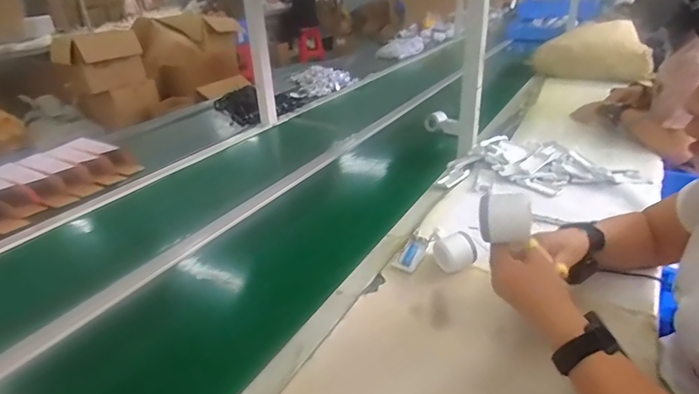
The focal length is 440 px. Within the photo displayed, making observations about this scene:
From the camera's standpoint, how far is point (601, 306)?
628mm

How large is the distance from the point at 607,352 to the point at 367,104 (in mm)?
1535

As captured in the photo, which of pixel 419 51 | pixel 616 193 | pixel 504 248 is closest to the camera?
pixel 504 248

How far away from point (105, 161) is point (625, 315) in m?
1.159

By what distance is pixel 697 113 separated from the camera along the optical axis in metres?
0.449

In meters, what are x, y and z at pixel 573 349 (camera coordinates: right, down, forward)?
(0.240, 0.163, 0.471)

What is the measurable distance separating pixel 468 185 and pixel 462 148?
15.3cm

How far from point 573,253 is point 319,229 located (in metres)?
1.011

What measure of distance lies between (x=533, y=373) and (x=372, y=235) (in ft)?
3.252

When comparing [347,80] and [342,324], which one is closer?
[342,324]

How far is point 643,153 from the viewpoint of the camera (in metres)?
1.128

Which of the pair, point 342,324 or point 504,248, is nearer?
point 504,248

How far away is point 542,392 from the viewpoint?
51.2 centimetres

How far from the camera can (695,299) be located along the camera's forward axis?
20.76 inches

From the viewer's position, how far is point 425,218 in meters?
0.858

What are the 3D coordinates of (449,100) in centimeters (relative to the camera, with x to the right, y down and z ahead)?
(29.2, -28.2, 129.0)

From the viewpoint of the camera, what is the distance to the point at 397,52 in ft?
7.444

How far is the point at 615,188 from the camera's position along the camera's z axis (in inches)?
36.75

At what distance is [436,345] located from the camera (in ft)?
1.971

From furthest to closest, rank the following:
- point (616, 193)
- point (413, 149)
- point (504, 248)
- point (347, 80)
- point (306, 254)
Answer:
1. point (347, 80)
2. point (306, 254)
3. point (413, 149)
4. point (616, 193)
5. point (504, 248)

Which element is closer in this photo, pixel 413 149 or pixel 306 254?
pixel 413 149

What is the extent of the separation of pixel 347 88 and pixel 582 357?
4.898 ft

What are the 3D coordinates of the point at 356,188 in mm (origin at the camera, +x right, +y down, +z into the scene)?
(23, -29, 1477)
